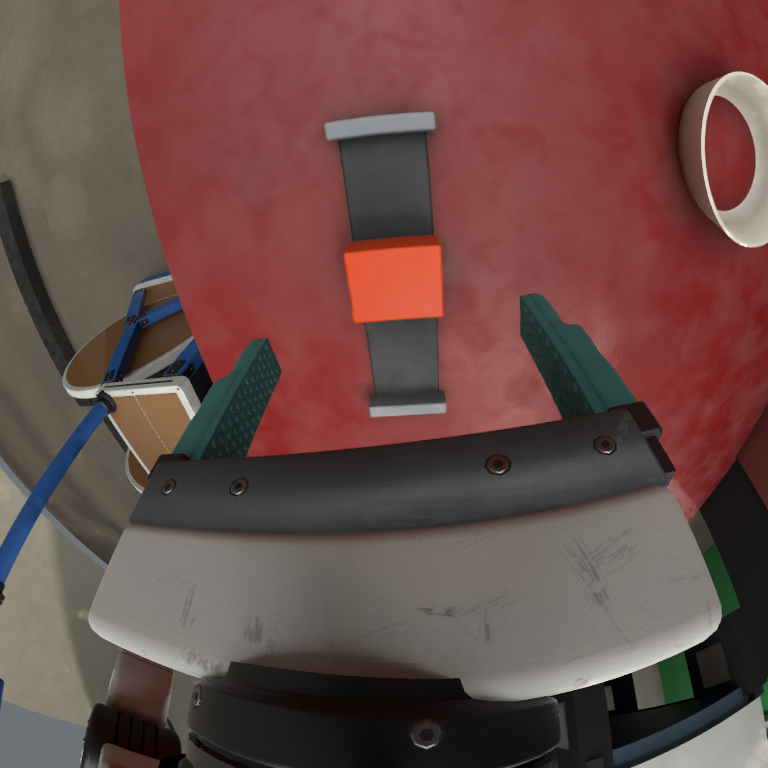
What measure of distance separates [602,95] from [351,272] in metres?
0.21

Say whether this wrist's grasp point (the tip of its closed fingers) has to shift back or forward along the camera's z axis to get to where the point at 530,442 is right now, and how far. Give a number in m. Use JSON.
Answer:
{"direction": "back", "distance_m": 0.091}

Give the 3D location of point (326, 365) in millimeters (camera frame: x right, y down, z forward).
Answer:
(-48, -15, 293)

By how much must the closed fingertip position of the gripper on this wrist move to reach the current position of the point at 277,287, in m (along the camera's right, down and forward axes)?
(-0.083, -0.051, 0.100)

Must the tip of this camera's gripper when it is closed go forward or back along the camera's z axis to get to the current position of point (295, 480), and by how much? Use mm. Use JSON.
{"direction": "back", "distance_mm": 86}

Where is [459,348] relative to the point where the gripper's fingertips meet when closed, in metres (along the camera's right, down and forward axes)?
(0.056, -0.007, 0.127)

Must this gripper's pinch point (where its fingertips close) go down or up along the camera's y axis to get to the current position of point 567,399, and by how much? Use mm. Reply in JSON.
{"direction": "down", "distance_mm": 26}

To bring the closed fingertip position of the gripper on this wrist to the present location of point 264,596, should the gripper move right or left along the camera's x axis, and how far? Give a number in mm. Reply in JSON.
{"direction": "left", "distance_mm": 22}

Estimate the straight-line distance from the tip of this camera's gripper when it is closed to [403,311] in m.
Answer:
0.07

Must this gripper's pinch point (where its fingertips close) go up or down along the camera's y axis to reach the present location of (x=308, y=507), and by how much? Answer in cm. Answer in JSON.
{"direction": "down", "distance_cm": 4.3}

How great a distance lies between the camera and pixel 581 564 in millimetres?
40

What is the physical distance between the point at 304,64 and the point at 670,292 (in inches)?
12.96

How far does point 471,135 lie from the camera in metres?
0.18

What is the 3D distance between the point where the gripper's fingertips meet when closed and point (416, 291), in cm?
7.1

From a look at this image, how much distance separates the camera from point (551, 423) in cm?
6.3

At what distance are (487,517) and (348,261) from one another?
18.0cm

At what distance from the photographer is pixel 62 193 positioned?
0.96 metres

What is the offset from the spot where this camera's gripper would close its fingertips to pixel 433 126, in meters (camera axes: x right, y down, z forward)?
(0.025, -0.127, 0.015)

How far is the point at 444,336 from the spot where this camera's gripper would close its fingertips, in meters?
0.13

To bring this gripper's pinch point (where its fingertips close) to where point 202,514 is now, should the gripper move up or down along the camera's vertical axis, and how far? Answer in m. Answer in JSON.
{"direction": "down", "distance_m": 0.048}
